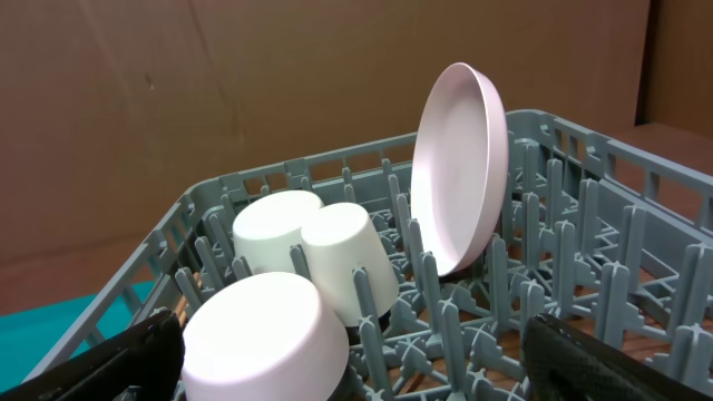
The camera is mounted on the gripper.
claw tip to the plate near <459, 173> distance (centimeters): 27
gripper advance needed to reach the cup near <342, 245> (centimeters): 16
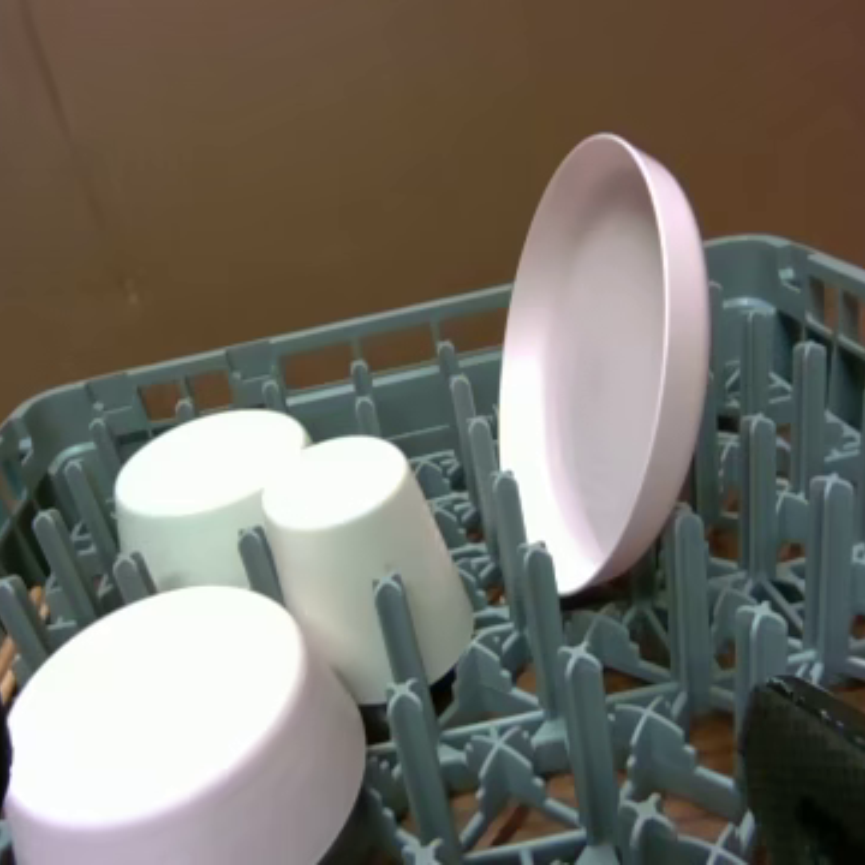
claw tip to the white bowl near <186, 736> distance (centimeters): 14
gripper advance needed to reach the plate near <604, 373> (centimeters): 25
